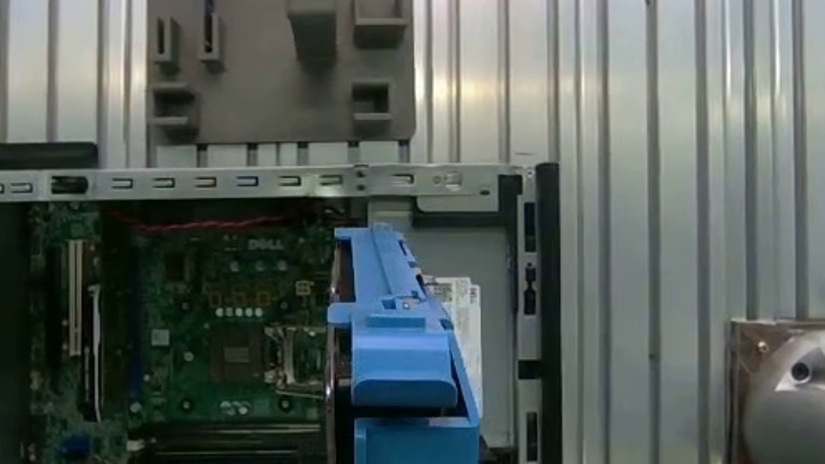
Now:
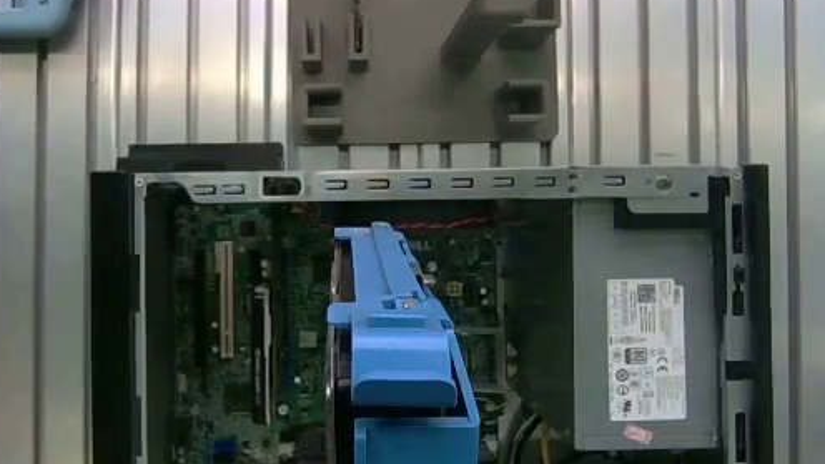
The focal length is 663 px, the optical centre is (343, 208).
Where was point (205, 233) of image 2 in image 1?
[60, 232]
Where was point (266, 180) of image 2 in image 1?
[55, 179]
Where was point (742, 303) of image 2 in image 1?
[534, 302]
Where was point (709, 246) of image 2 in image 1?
[507, 245]
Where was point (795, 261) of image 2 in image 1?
[656, 261]
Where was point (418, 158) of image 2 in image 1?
[276, 157]
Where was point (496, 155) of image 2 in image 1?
[354, 154]
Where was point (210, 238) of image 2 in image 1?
[64, 237]
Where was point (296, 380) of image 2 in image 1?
[146, 378]
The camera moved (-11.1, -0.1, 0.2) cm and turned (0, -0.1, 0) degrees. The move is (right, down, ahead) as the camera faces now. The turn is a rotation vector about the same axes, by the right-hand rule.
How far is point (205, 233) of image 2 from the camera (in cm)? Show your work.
Same point in image 1: (60, 232)
Lens distortion: small
With the camera's turn undone = (60, 232) rotated by (0, 0.1, 0) degrees = (61, 232)
Disparity in x = 61 - 205 = -144 px
Pixels from centre = 61 - 343 = -282 px
Depth = (focal length * move right - pixels from centre * move ahead) / disparity = (663 * (-11.1) - (-282) * 0.2) / (-144) = (-7359.3 - (-56.4)) / (-144) = -7302.9 / (-144) = 50.7 cm
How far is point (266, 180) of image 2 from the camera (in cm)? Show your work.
Same point in image 1: (55, 179)
Lens distortion: small
With the camera's turn undone = (55, 179) rotated by (0, 0.1, 0) degrees = (56, 179)
Disparity in x = 56 - 266 = -210 px
Pixels from centre = 56 - 343 = -287 px
Depth = (focal length * move right - pixels from centre * move ahead) / disparity = (663 * (-11.1) - (-287) * 0.2) / (-210) = (-7359.3 - (-57.4)) / (-210) = -7301.9 / (-210) = 34.8 cm
